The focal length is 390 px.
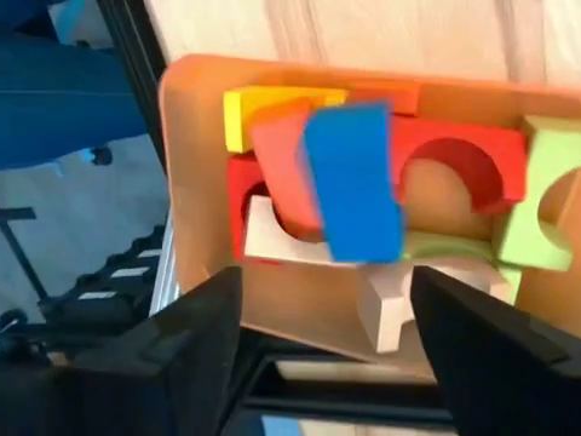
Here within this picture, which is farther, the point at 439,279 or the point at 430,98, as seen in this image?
the point at 430,98

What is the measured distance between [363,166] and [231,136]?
0.069 metres

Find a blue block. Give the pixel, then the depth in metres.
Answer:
(352, 182), 0.156 metres

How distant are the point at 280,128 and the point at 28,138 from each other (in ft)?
2.075

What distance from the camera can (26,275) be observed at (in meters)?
1.763

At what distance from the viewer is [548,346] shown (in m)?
0.062

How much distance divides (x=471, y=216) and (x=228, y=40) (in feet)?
0.518

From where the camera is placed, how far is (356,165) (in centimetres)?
15.1

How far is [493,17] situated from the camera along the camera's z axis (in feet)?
0.543

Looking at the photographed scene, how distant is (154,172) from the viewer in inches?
49.57

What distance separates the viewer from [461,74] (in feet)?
0.587

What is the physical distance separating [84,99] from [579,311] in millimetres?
683

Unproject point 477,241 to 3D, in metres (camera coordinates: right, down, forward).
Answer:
(0.094, 0.012, 0.197)

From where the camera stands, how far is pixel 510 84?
0.171 m

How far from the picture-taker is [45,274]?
1726 mm

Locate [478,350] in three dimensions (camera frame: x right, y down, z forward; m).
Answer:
(0.038, 0.027, 0.079)

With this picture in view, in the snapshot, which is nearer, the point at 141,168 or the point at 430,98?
the point at 430,98

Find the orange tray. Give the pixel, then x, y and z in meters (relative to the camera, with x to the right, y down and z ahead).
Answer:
(183, 218), at (-0.053, 0.000, 0.195)
